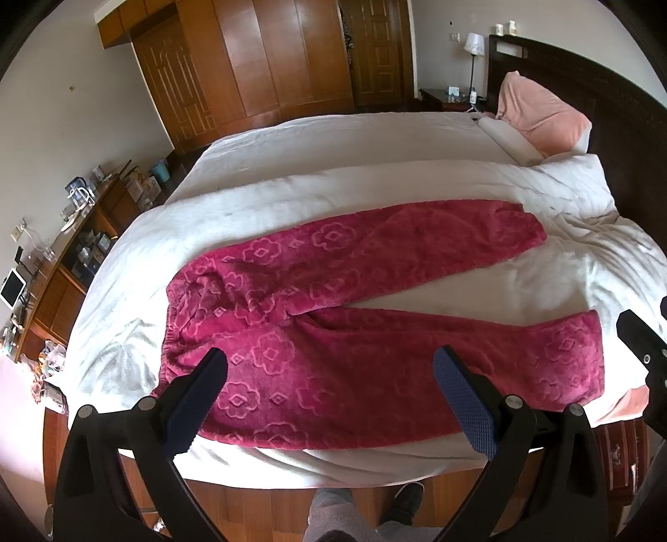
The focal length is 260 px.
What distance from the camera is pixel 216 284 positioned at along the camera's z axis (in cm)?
54.4

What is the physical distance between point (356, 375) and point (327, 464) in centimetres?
15.9

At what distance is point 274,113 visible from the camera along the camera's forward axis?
2.283 meters

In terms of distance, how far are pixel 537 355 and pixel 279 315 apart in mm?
482

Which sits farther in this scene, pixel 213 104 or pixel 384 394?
pixel 213 104

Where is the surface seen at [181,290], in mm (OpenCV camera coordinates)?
(-366, 32, 551)

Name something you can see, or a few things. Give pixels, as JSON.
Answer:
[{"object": "low wooden cabinet", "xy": [62, 271]}, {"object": "pink pillow", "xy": [541, 113]}, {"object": "white bed", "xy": [333, 167]}, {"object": "dark headboard", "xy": [604, 104]}]

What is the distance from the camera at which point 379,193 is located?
25.21 inches

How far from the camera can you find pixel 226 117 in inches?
89.82

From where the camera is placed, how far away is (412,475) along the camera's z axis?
12.19 inches

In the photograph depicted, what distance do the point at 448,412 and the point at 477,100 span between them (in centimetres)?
205.8

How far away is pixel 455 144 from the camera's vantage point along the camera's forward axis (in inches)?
39.50

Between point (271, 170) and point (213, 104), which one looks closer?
point (271, 170)

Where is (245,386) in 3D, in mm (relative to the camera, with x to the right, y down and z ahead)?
(-153, 195, 411)

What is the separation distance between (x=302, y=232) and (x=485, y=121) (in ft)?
4.294

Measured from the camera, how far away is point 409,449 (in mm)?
318

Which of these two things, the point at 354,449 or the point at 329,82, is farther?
the point at 329,82

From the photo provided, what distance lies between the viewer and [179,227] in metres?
0.675
